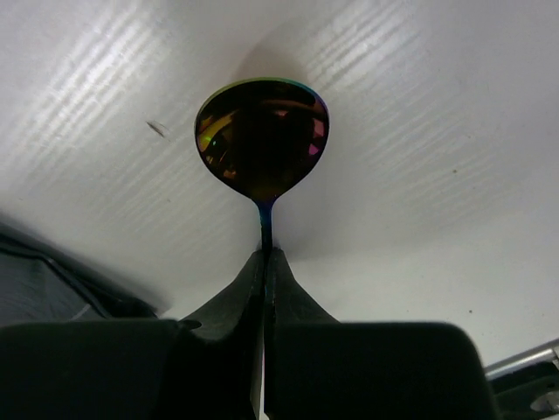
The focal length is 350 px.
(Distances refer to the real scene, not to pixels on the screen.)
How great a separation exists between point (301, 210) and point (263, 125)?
47 mm

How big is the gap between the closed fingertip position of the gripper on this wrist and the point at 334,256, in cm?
3.0

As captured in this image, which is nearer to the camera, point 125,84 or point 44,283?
point 125,84

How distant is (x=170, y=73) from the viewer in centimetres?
10.4

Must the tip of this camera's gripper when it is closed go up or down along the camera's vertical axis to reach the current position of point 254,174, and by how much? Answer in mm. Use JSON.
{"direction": "up", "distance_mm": 31}

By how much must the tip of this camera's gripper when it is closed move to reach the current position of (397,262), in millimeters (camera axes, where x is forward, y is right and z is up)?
(14, 60, -5)

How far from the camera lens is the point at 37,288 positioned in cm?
14.3

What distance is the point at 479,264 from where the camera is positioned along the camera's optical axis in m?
0.169

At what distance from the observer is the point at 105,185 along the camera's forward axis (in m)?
0.124

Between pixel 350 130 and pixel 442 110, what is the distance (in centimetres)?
3.3

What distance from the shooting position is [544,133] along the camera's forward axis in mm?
129

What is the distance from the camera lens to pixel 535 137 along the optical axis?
0.129 metres

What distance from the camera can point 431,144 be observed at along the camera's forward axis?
5.01 inches

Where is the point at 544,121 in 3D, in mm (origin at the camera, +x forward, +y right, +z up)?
(125, 97, 34)

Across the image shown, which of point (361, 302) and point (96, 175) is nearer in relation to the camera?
point (96, 175)

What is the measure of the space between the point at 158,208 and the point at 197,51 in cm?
6.0

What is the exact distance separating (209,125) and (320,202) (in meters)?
0.056

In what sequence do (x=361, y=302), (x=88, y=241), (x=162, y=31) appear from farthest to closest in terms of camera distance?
(x=361, y=302), (x=88, y=241), (x=162, y=31)

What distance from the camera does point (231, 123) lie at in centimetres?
10.1

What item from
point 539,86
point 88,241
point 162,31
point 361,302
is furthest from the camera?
point 361,302

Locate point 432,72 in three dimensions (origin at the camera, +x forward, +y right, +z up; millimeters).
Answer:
(111, 49, 45)

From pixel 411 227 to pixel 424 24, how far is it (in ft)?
0.265

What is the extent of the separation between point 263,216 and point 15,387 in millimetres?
105

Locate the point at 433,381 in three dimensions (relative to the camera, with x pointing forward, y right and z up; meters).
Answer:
(0.030, 0.014, -0.015)

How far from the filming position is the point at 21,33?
0.094 m

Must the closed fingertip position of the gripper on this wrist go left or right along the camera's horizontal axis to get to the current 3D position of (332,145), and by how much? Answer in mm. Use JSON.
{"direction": "right", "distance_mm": 24}

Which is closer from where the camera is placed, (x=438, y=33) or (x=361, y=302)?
(x=438, y=33)
